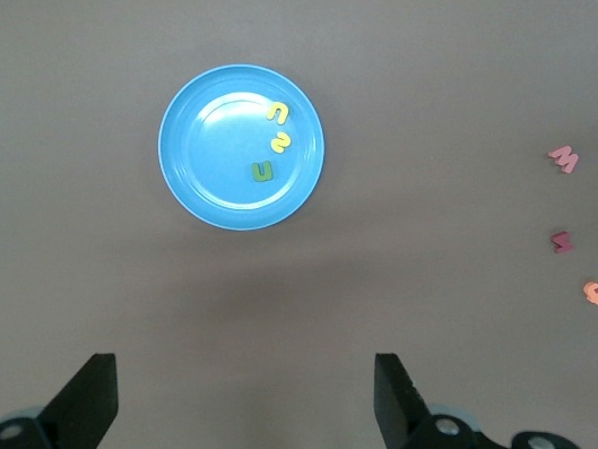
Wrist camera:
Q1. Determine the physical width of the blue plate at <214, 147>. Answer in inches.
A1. For the blue plate at <214, 147>, the width is 7.8 inches.

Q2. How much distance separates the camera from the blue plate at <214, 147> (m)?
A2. The camera is separated from the blue plate at <214, 147> by 0.540 metres.

